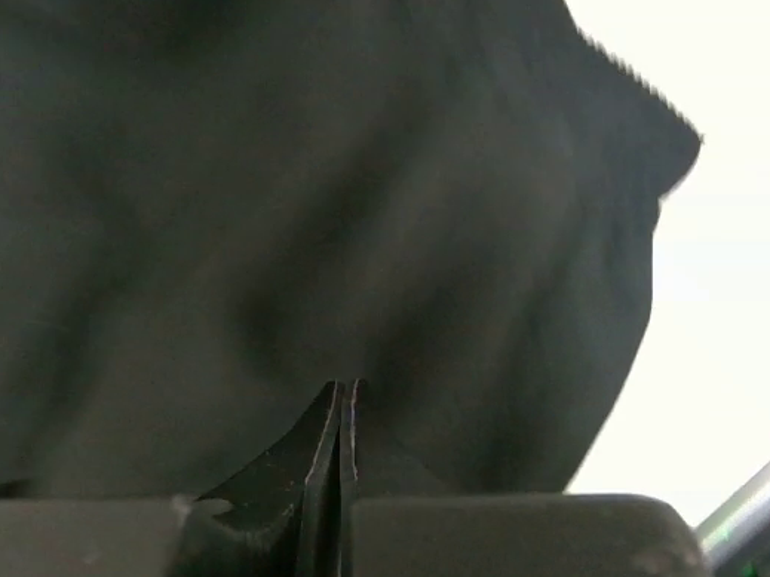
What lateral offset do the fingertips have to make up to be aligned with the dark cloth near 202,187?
For the dark cloth near 202,187: 4.9 cm to the left.
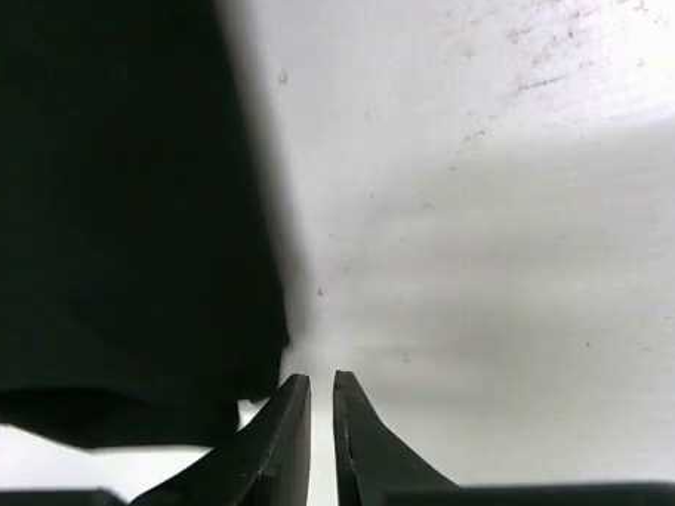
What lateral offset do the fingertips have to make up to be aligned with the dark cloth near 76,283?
For the dark cloth near 76,283: 8.6 cm to the left.
